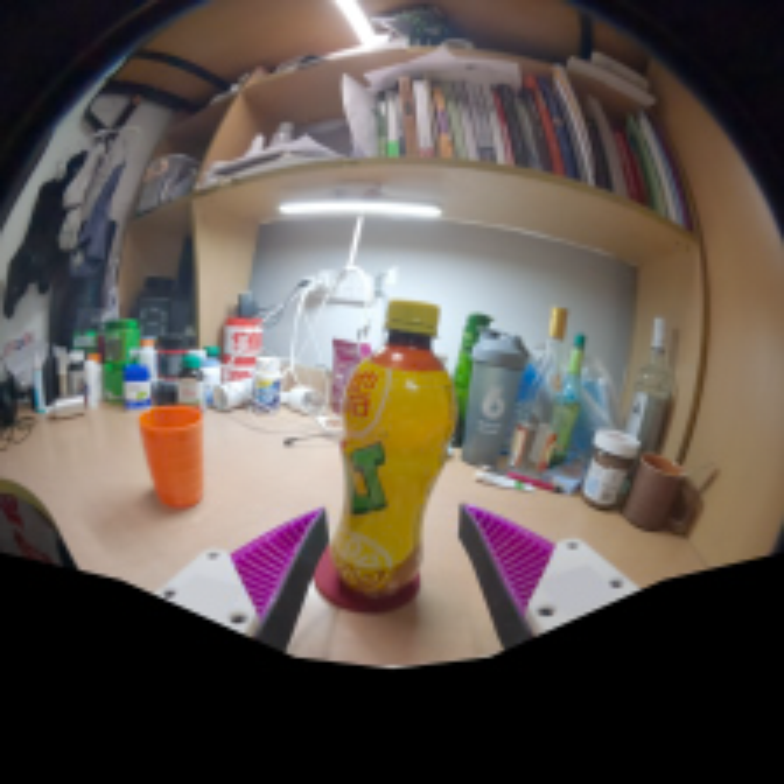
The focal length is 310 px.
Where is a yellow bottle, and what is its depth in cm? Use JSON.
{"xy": [390, 456], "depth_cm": 15.1}
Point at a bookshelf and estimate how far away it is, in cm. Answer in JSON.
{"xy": [491, 141], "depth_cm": 35.2}
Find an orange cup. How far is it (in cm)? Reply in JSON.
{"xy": [173, 456], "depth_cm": 22.6}
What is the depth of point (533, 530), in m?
0.31
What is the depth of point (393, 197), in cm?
49.5
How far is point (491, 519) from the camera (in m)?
0.12
